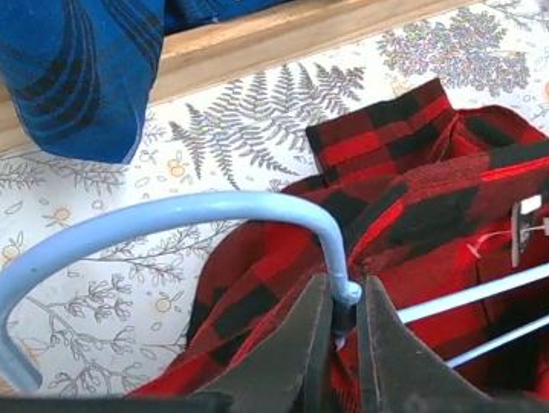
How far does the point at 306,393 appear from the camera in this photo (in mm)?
78

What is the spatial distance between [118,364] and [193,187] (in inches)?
4.89

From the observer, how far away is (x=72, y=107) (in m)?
0.262

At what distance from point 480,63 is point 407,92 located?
9.4cm

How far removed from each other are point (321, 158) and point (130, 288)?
155 millimetres

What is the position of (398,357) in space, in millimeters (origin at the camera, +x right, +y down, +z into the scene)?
(19, 23, 89)

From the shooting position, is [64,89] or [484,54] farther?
[484,54]

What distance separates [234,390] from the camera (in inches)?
3.08

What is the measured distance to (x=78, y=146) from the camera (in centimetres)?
29.7

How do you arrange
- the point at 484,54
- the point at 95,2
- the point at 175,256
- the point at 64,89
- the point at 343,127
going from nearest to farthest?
1. the point at 64,89
2. the point at 95,2
3. the point at 175,256
4. the point at 343,127
5. the point at 484,54

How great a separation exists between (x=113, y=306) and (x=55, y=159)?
0.110 m

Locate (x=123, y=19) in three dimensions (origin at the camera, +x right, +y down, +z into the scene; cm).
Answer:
(-8.4, -10.6, 35.0)

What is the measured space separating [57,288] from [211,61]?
179 millimetres

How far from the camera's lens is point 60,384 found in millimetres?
364

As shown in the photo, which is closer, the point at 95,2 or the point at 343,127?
the point at 95,2

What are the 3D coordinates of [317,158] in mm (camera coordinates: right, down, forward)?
(31, -34, 426)

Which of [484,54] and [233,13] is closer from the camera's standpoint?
[233,13]

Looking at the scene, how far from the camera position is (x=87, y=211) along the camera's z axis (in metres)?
0.406

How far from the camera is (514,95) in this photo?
1.536ft

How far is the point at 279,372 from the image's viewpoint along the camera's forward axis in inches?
3.38

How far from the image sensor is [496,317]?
0.319 metres

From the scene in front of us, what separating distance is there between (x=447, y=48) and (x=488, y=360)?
0.913 feet

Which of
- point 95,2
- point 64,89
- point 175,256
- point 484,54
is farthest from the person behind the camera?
point 484,54
